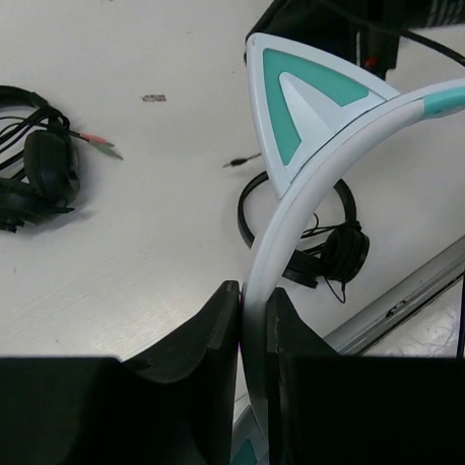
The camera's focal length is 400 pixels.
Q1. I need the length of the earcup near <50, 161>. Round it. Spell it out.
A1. nine centimetres

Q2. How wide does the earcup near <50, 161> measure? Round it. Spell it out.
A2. five centimetres

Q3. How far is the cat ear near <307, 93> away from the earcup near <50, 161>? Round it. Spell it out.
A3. forty centimetres

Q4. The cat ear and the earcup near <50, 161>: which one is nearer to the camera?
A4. the cat ear

